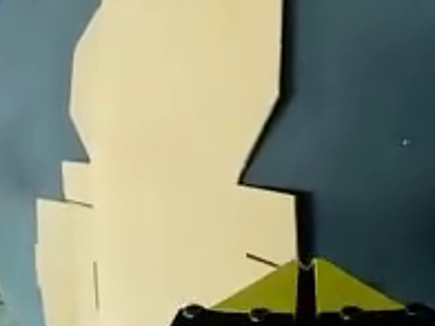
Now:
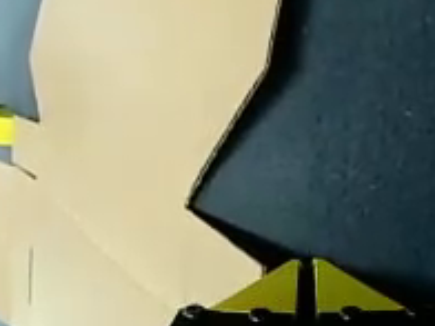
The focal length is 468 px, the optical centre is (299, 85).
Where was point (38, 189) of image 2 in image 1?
[96, 216]
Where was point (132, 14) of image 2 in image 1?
[167, 73]
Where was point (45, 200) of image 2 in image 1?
[105, 221]
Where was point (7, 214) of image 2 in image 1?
[64, 243]
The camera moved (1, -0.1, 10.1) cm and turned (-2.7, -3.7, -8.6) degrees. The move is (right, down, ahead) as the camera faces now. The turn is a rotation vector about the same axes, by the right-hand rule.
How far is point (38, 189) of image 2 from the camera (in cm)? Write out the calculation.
In image 1: (96, 216)
Lens distortion: too large to triangulate
Estimated depth ≈ 26.0 cm
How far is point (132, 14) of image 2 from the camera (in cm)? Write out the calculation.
In image 1: (167, 73)
Lens distortion: too large to triangulate
Estimated depth ≈ 19.0 cm
